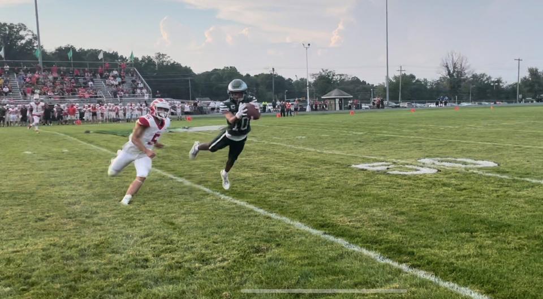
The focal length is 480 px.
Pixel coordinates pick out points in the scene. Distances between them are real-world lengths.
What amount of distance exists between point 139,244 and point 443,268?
282 centimetres

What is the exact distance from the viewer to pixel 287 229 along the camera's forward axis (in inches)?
204

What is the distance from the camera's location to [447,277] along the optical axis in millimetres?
3766

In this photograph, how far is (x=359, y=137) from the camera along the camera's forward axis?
16391mm

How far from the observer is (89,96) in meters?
46.3

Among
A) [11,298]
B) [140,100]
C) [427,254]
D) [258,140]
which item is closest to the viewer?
[11,298]

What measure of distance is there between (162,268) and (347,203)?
292 centimetres

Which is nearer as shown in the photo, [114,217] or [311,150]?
[114,217]

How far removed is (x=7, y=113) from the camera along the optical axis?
34.3 meters

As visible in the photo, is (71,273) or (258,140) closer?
(71,273)

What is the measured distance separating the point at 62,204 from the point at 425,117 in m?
26.8

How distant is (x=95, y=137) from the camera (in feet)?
62.5

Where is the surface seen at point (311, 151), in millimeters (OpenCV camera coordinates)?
(1042, 44, 12641)

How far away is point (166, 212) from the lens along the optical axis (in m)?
6.11

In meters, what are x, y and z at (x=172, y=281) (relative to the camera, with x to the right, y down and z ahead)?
(-0.78, 1.05, 3.83)

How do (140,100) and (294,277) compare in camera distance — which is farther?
(140,100)

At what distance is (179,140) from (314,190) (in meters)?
10.4

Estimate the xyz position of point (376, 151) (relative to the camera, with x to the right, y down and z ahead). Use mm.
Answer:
(2653, 57, 12172)

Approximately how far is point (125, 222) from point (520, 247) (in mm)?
4158

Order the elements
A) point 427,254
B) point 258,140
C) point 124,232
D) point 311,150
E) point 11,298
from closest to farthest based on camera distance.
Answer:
1. point 11,298
2. point 427,254
3. point 124,232
4. point 311,150
5. point 258,140

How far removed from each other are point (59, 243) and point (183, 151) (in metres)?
8.48

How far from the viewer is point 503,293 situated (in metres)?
3.45

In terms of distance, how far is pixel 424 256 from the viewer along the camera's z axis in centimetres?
423
